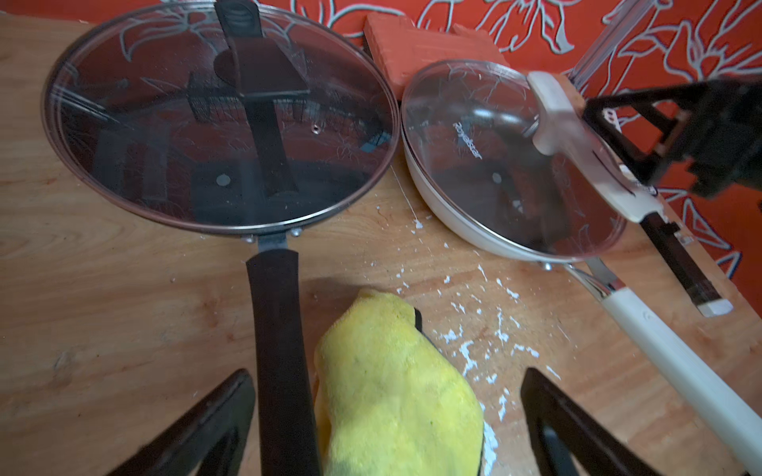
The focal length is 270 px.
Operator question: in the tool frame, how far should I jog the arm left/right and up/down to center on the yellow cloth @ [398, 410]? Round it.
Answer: Go 1 cm to the right and 11 cm down.
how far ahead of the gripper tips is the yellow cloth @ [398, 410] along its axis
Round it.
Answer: 6 cm ahead.
